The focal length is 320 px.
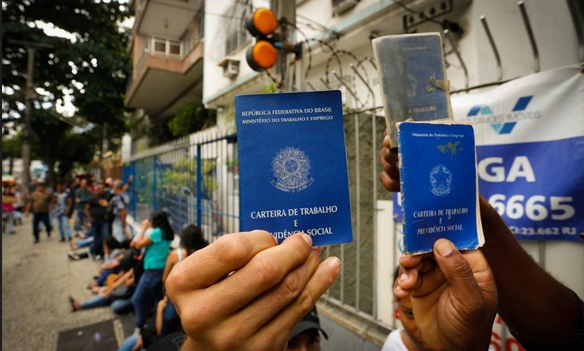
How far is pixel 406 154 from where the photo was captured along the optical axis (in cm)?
103

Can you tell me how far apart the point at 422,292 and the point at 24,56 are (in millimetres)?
19273

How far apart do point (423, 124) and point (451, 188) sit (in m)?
0.25

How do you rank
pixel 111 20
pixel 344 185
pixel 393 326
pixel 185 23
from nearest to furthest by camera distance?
pixel 344 185
pixel 393 326
pixel 185 23
pixel 111 20

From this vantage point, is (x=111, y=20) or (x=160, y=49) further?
(x=111, y=20)

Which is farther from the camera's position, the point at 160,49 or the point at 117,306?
the point at 160,49

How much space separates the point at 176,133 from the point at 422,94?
10.5m

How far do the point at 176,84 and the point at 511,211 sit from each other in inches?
525

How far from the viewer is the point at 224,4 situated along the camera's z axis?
8922 millimetres

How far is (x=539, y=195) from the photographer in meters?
2.02

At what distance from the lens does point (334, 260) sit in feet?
2.96

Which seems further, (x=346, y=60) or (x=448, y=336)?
(x=346, y=60)

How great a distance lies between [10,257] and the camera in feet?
25.7

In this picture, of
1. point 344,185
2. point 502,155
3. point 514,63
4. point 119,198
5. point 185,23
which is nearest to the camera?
point 344,185

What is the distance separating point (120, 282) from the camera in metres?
5.05

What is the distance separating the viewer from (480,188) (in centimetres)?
232

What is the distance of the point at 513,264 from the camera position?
1.28 m

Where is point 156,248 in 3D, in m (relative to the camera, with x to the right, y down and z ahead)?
(-1.77, 0.96, 4.25)

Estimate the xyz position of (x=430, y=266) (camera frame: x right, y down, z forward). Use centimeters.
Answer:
(51, 33, 119)

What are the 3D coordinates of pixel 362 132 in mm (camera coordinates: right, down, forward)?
(670, -408, 3104)

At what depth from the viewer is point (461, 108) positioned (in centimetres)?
243

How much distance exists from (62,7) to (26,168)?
7.56 metres

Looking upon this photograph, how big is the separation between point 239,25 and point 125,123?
50.4ft
